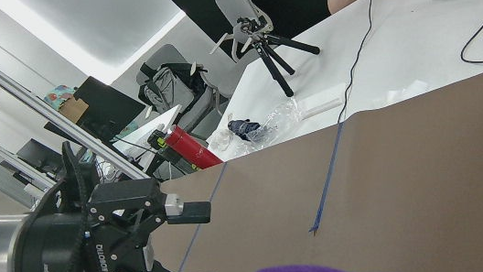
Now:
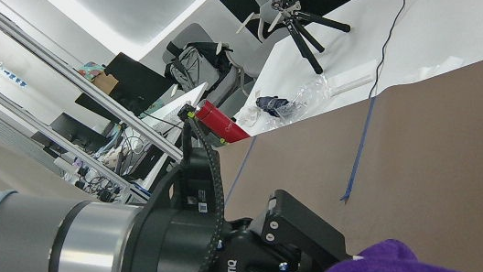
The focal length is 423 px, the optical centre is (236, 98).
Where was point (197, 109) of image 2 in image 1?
[167, 134]
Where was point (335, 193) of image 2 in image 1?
[304, 224]
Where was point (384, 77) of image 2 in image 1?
[353, 100]
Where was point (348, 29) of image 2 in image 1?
[317, 51]
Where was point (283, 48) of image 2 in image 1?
[254, 70]
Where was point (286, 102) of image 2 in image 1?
[257, 126]
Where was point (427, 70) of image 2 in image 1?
[394, 93]
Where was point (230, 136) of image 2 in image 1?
[202, 162]
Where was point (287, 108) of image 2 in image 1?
[258, 132]
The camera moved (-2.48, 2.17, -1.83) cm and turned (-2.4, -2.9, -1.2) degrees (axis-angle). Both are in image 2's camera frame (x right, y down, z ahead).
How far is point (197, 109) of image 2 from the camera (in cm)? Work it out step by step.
Same point in image 1: (167, 134)
Lens distortion: small
Without the rotation = (167, 134) rotated by (2.4, 2.9, 1.2) degrees = (188, 115)
Shift in x = 188 − 197 = -9 px, too small to triangulate
Estimated depth ≈ 136.6 cm
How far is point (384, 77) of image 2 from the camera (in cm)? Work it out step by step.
Same point in image 1: (353, 100)
Lens distortion: small
Without the rotation = (353, 100) rotated by (2.4, 2.9, 1.2) degrees = (377, 85)
Shift in y = 85 − 77 = 8 px, too small to triangulate
Estimated depth ≈ 107.3 cm
